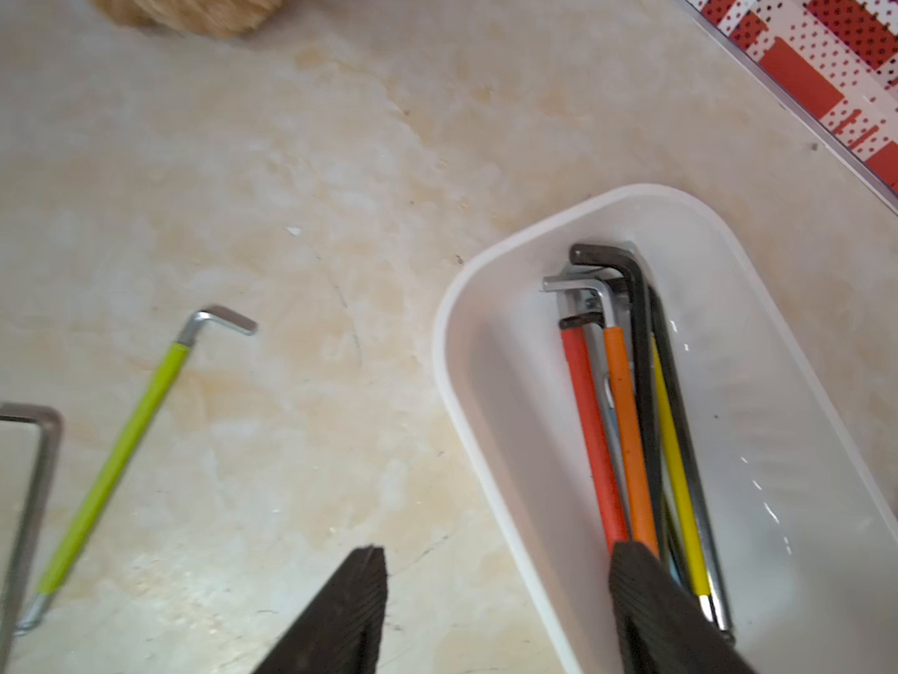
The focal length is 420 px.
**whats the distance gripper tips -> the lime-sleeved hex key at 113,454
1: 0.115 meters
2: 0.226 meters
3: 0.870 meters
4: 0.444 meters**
2

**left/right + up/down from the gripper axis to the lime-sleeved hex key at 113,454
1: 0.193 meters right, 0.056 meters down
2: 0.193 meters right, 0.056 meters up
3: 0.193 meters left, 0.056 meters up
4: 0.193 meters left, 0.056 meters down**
4

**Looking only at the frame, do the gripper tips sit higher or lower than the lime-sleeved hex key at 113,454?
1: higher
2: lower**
2

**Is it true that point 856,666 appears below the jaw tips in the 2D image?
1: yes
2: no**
1

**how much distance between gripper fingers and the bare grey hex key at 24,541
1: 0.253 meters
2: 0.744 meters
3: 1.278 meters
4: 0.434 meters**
1

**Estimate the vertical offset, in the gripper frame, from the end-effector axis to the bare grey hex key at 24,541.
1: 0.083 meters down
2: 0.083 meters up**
1

